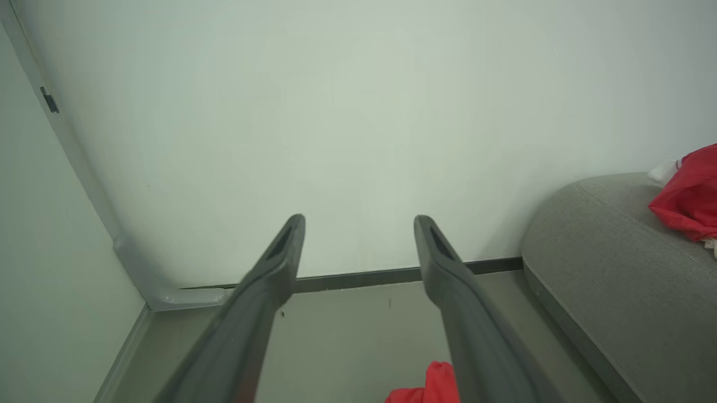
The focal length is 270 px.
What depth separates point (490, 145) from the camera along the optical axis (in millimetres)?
553

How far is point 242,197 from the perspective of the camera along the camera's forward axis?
0.535 m

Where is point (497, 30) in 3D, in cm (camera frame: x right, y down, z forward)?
(22.7, -30.2, 43.8)

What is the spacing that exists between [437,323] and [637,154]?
0.620 metres

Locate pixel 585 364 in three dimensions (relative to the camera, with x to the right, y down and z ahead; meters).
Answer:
(0.480, 0.321, 0.555)

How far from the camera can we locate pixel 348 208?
1.925ft

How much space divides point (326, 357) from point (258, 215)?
1.078 feet

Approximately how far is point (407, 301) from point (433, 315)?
70 millimetres

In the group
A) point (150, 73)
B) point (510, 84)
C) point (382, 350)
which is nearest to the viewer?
point (150, 73)

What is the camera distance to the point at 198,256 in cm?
59.6

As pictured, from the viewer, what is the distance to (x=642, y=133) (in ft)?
1.914

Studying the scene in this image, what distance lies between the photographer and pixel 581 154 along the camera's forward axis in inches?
23.35

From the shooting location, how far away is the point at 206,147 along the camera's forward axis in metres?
0.474

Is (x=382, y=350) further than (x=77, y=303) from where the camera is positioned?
Yes

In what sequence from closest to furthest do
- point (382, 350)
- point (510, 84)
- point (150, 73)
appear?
point (150, 73)
point (510, 84)
point (382, 350)

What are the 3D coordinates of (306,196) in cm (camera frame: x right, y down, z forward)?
(-10.6, -3.6, 55.5)

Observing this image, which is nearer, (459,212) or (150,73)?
(150,73)

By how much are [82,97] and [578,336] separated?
97.6cm

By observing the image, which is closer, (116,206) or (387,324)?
(116,206)

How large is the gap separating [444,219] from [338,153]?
0.297m

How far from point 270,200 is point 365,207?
19.7 cm

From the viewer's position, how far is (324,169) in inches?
20.88

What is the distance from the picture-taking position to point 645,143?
59.9cm
